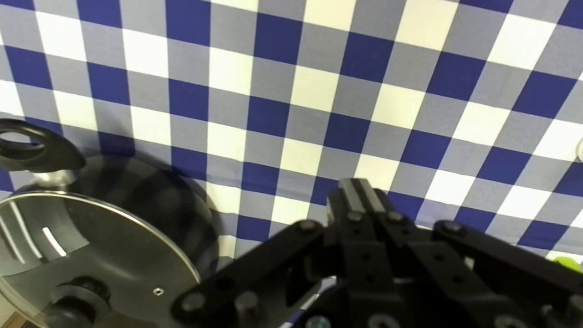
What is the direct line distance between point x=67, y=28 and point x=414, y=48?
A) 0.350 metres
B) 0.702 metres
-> A) 0.350 metres
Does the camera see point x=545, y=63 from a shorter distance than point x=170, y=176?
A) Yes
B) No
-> A) Yes
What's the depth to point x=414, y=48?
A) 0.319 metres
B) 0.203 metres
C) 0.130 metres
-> A) 0.319 metres
